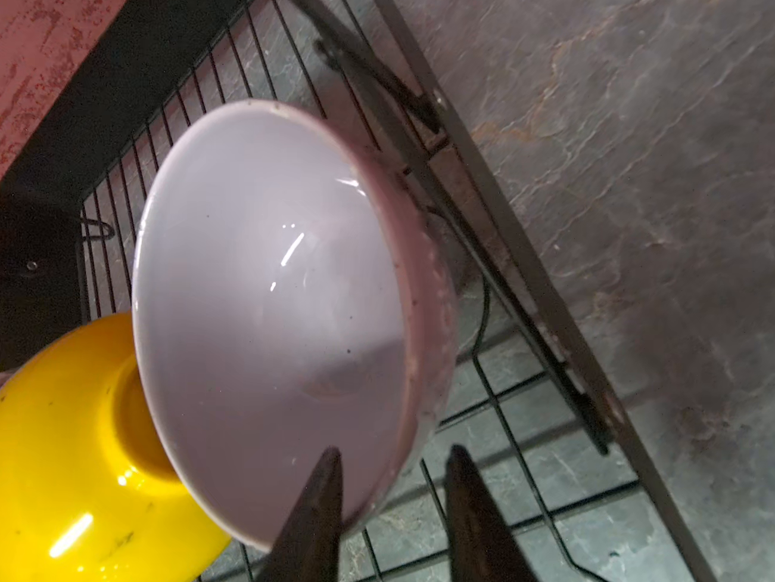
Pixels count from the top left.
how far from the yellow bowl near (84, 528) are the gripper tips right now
The fingertips are 9.7 centimeters from the yellow bowl near (84, 528).

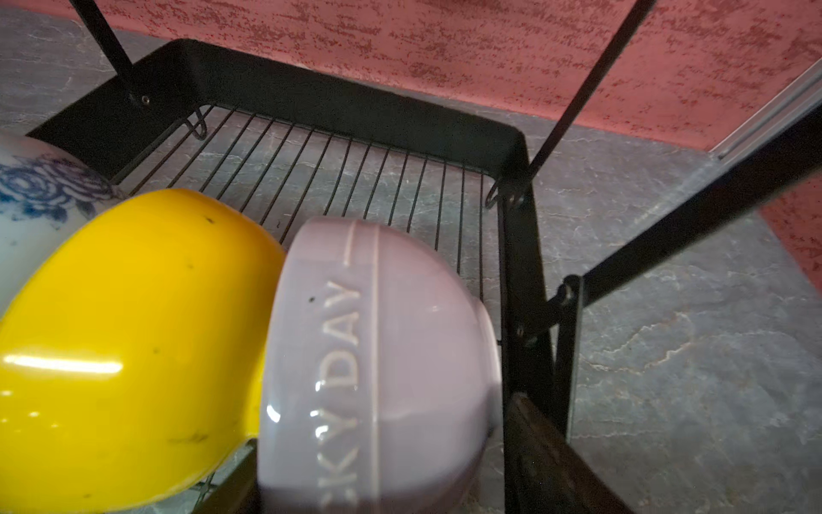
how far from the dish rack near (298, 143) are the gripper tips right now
The fingertips are 25.3 centimeters from the dish rack near (298, 143).

